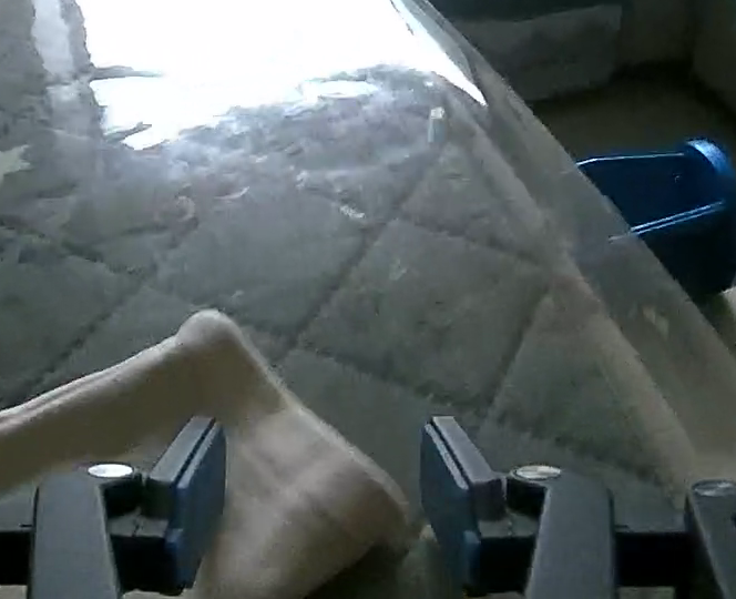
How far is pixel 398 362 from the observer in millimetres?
197

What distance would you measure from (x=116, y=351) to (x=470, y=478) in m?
0.128

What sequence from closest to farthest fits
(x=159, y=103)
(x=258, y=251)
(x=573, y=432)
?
(x=573, y=432) < (x=258, y=251) < (x=159, y=103)

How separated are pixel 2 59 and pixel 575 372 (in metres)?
0.288

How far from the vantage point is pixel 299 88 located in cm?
29.2

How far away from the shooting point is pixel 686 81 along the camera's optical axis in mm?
1457

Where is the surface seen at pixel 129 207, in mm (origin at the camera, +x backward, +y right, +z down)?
(-249, -75, -28)

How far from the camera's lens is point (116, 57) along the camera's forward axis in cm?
32.3

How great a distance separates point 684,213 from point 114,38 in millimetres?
830

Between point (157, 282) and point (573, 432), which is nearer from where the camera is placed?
point (573, 432)

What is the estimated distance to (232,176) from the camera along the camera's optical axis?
0.255 meters

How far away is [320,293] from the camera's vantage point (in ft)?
0.708

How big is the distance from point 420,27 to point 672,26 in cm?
125.2

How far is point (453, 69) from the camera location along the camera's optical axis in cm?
29.5

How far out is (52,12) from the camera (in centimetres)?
36.6

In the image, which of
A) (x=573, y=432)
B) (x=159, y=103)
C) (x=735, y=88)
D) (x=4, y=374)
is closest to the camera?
(x=573, y=432)

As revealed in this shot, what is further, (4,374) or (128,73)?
(128,73)

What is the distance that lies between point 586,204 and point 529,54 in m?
1.223

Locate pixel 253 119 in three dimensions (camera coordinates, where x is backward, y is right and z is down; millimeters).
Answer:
(-279, -40, -62)

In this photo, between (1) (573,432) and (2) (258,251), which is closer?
(1) (573,432)

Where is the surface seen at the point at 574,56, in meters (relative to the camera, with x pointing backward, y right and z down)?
(-1.394, 0.373, -0.428)

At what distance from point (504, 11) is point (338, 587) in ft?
4.278

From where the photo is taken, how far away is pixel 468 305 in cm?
20.9
